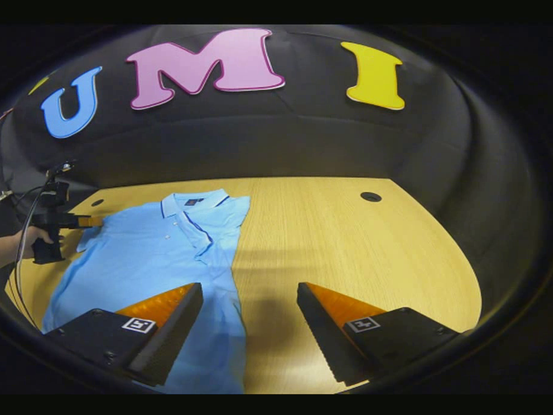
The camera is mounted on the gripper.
Taking depth into account, what's the distance between the surface at x=233, y=129 and the surface at x=281, y=258?
0.370 metres

How far into the scene is the surface at x=169, y=252, counting from the camera?
0.271 metres

I'm trying to figure out if the surface at x=139, y=162 or the surface at x=328, y=302 is closer to the camera. Which?
the surface at x=328, y=302

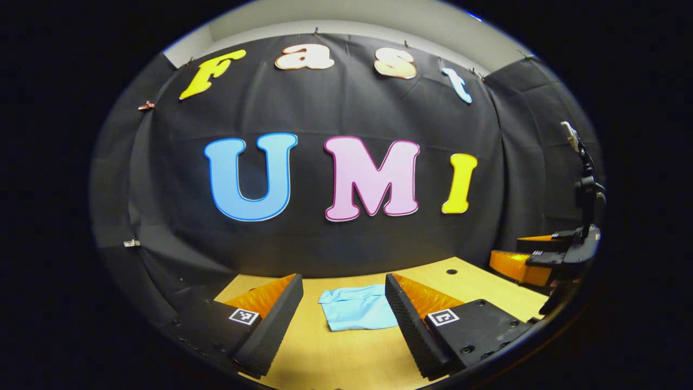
Taking depth into account, what's the distance between the surface at x=268, y=154 and the surface at x=315, y=181?
0.187 metres

How far into the scene is the surface at x=399, y=222, counting from the camera?
0.638 metres

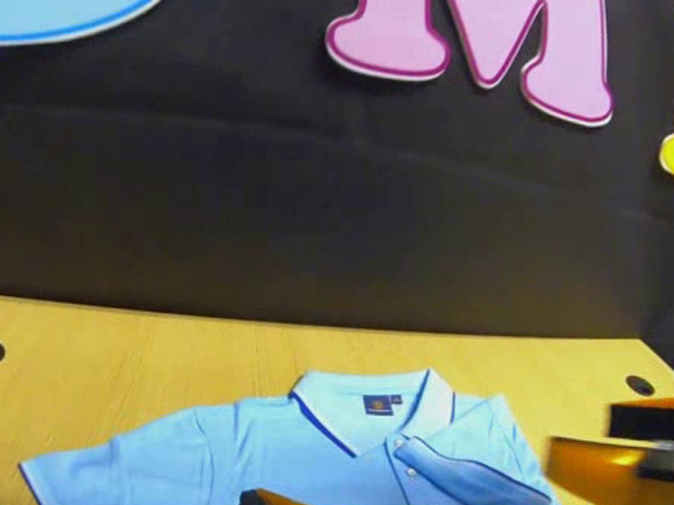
Taking depth into account, what's the distance between the surface at x=106, y=413 and the surface at x=330, y=396?
0.210 metres

How far into the scene is the surface at x=327, y=91, counting from the camera?
0.412 metres

